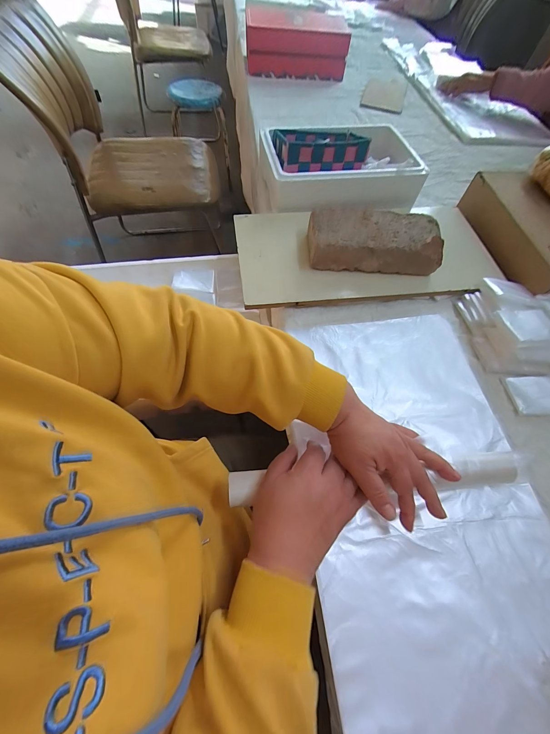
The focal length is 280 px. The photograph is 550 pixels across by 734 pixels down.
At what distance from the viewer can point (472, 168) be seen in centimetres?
69.9

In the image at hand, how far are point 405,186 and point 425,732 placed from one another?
2.574 ft

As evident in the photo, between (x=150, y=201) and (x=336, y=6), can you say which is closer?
(x=150, y=201)

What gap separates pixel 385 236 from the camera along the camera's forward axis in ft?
1.550

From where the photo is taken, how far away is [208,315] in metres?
0.288

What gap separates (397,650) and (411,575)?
70 mm

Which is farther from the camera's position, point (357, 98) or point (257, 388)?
point (357, 98)

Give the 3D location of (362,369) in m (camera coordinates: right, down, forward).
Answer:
(0.137, 0.004, 0.440)

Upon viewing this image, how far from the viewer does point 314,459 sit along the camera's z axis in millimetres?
309

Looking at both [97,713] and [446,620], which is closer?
[97,713]

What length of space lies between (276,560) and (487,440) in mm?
339

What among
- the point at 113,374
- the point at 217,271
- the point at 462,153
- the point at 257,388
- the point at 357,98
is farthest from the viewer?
the point at 357,98

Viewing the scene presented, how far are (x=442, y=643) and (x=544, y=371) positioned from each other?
1.311ft

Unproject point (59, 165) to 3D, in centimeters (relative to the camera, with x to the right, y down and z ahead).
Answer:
(-114.7, -107.0, 149.7)

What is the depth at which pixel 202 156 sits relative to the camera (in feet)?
3.411

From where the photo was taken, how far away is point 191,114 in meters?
1.865

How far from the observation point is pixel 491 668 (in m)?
0.289

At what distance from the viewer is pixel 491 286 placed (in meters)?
0.469

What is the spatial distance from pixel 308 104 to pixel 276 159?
0.532 m

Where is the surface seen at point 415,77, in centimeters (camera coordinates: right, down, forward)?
(46.1, -95.2, 92.5)

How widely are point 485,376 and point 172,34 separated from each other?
2.179m

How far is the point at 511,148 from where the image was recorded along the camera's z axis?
0.756m

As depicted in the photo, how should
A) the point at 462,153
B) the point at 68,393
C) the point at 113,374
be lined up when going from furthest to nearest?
the point at 462,153, the point at 113,374, the point at 68,393
